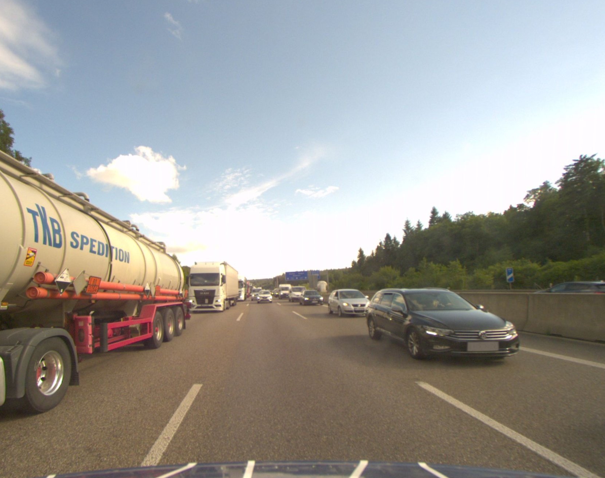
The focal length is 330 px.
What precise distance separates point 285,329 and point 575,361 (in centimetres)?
853

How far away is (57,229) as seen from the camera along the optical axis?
4621 mm

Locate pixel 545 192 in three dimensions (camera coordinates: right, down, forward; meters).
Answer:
(55.37, -9.47, 90.93)

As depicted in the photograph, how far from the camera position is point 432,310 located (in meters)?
8.61

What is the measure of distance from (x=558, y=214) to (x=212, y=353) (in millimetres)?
87869

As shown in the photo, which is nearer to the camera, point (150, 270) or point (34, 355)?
point (34, 355)

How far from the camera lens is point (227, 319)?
60.3ft

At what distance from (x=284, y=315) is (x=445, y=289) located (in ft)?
138

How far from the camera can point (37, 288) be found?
152 inches

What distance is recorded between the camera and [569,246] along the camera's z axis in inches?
2925

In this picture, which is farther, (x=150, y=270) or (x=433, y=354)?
(x=150, y=270)

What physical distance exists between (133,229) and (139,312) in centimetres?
248

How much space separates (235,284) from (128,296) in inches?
1041

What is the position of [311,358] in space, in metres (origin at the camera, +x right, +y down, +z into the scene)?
(0.17, 2.84, 7.67)

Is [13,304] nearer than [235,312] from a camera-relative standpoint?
Yes

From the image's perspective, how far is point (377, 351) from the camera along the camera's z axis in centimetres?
848

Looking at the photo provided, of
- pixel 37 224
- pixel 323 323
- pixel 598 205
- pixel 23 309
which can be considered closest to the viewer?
pixel 23 309

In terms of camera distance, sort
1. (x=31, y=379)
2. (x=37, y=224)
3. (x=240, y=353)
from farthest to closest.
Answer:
(x=240, y=353) > (x=37, y=224) > (x=31, y=379)

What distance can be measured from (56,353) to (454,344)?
6.66m

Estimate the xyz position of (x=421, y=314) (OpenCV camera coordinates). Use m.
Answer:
(3.20, 2.15, 9.68)

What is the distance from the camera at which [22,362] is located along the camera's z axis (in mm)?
3353

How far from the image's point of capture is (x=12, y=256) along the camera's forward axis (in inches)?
144

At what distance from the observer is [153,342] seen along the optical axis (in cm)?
795
